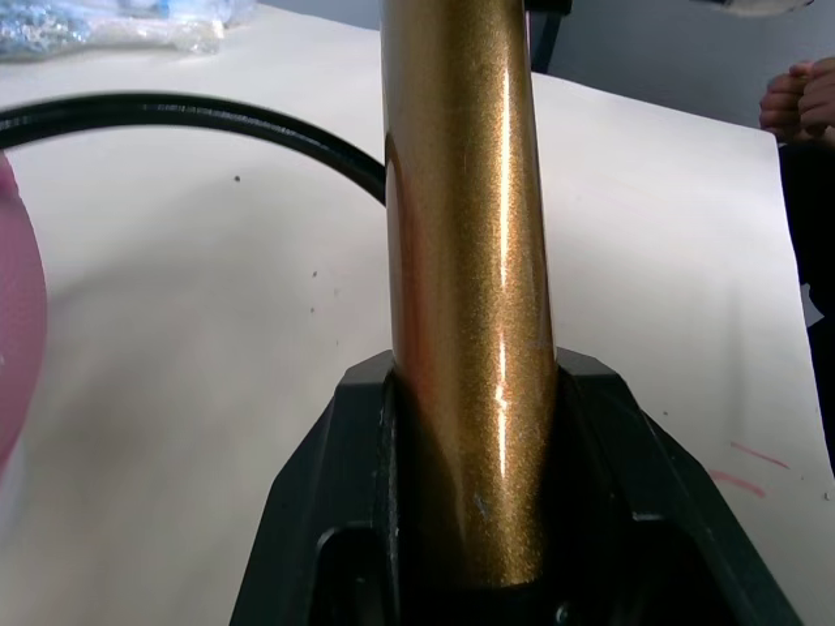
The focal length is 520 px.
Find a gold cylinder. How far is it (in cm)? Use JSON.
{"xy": [471, 309], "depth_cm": 7.2}
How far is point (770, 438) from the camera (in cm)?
21.4
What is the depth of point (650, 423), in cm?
6.5
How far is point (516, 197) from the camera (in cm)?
7.6
